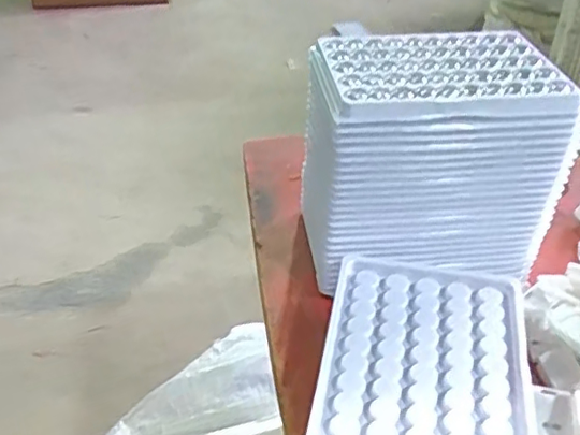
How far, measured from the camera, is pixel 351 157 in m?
0.32

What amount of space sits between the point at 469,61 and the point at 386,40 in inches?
1.93

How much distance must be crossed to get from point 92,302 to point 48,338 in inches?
4.06

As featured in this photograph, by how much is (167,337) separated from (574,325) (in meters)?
0.81

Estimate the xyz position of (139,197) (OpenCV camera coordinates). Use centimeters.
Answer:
(-32.5, -4.4, 137.6)

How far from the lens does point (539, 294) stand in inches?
14.51

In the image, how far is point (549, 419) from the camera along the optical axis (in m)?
0.30

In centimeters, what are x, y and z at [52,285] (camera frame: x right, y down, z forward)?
(-41.2, 11.7, 110.4)

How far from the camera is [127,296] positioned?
43.13 inches

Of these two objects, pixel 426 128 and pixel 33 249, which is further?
pixel 33 249

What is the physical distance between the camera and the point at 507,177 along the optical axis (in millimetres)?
341

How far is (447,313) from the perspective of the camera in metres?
0.33

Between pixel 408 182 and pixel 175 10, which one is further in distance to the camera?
pixel 175 10

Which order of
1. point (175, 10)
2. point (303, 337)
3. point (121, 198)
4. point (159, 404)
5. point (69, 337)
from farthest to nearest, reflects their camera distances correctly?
1. point (175, 10)
2. point (121, 198)
3. point (69, 337)
4. point (159, 404)
5. point (303, 337)

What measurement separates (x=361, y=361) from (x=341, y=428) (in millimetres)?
37

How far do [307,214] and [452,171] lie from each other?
11.9cm

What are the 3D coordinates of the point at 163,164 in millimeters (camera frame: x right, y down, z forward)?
(-279, -116, 1411)

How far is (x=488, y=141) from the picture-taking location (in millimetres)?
322

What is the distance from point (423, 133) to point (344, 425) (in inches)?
5.57

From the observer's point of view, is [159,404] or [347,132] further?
[159,404]

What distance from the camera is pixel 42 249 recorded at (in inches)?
46.62

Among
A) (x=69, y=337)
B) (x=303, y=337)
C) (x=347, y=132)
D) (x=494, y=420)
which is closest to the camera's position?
(x=494, y=420)

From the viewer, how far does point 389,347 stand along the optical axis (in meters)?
0.31
